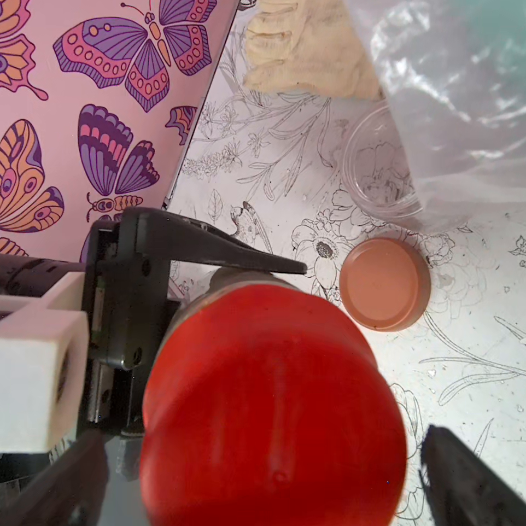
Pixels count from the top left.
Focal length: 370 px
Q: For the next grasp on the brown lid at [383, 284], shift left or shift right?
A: right
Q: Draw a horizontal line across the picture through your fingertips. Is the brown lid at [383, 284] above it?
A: yes
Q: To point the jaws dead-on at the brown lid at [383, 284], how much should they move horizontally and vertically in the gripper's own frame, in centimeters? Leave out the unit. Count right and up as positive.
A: (10.9, -9.6)
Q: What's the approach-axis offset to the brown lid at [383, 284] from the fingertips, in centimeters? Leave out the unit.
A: 22.7
